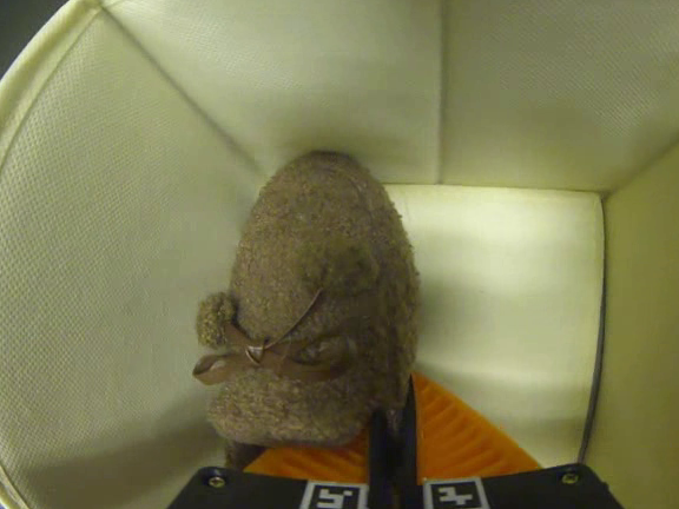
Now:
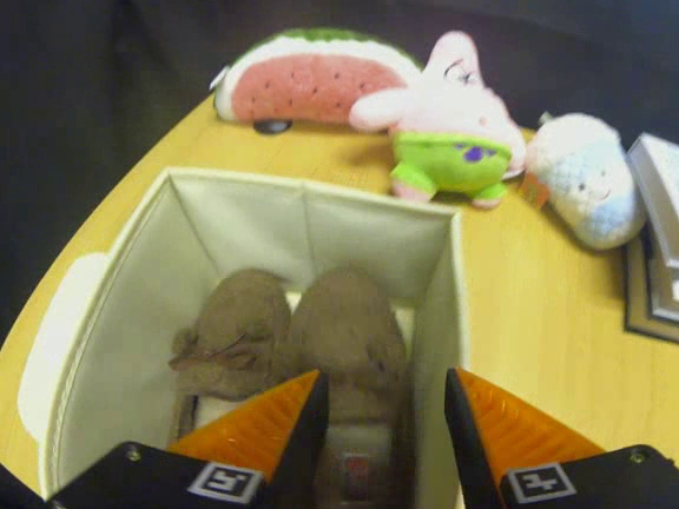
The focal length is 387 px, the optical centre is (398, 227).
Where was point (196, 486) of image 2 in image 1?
on the gripper
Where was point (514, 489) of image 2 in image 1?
on the gripper
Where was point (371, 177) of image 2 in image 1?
hidden
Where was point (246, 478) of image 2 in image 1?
on the gripper
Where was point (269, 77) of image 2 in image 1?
out of view
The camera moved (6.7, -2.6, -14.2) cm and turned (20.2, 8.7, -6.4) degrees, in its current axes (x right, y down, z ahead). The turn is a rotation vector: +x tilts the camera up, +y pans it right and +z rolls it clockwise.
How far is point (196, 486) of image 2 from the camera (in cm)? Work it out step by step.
In image 1: it moves with the camera, so can't triangulate
Depth ≈ 5.5 cm
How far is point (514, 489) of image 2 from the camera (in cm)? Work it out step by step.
In image 1: it moves with the camera, so can't triangulate
Depth ≈ 6.1 cm
